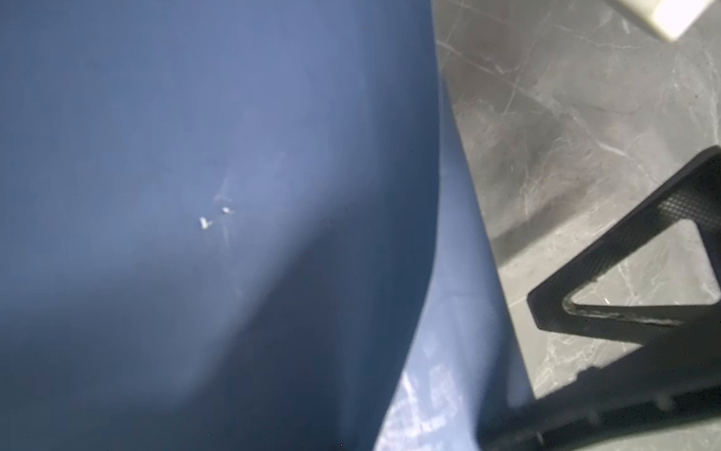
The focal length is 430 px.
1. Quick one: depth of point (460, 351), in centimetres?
12.0
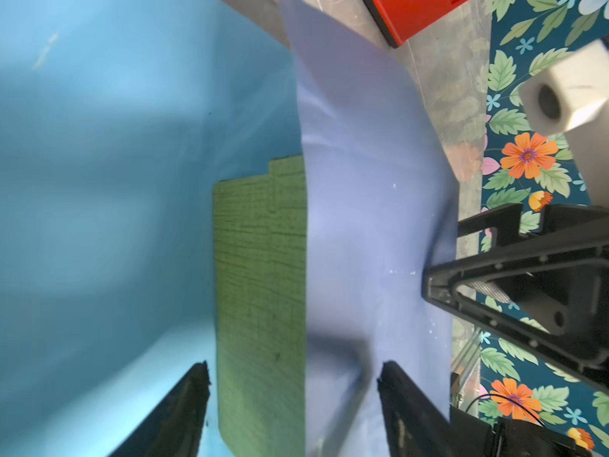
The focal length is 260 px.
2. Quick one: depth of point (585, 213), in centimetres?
14.3
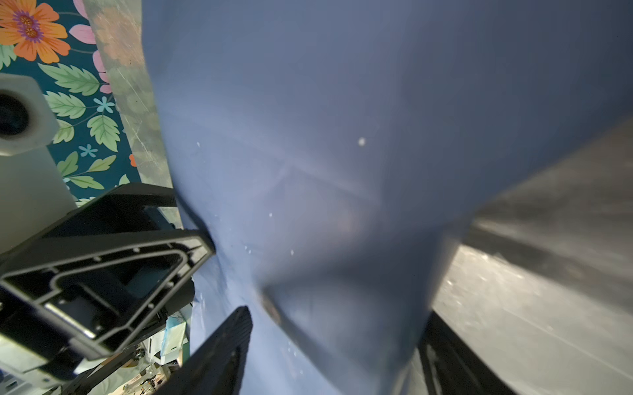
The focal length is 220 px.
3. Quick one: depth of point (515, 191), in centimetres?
9.4
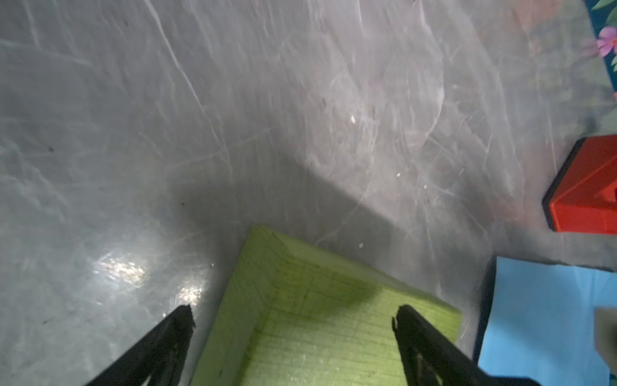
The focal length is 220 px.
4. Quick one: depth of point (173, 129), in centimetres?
13.6
